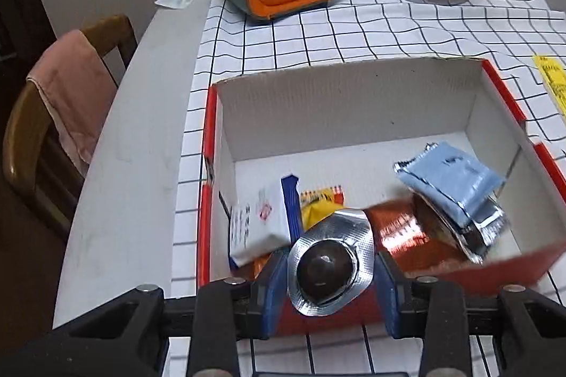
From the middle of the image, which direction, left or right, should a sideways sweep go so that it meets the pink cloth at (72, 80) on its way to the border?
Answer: left
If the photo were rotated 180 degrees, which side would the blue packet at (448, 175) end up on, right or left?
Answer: left
